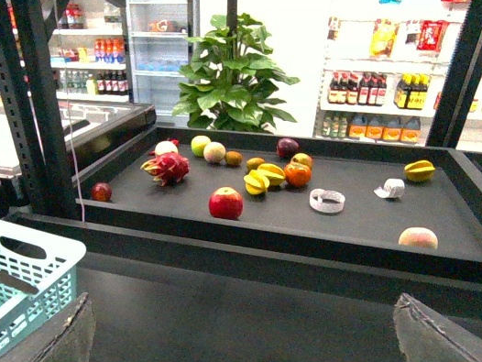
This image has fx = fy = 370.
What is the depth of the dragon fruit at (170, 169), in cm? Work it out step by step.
Real size ≈ 10.4 cm
Edges: (157, 157), (181, 179)
Size in the image = √((181 − 157)² + (179 − 157)²) = 33 px
Depth = focal length × real size / size in the image = 370 × 10.4 / 33 = 116.6 cm
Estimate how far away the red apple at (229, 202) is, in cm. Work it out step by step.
Real size ≈ 9.0 cm
Edges: (209, 202), (242, 202)
Size in the image = 242 − 209 = 33 px
Depth = focal length × real size / size in the image = 370 × 9.0 / 33 = 100.9 cm
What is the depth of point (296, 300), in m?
0.736
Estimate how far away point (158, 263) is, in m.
0.843
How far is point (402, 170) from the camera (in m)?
1.289
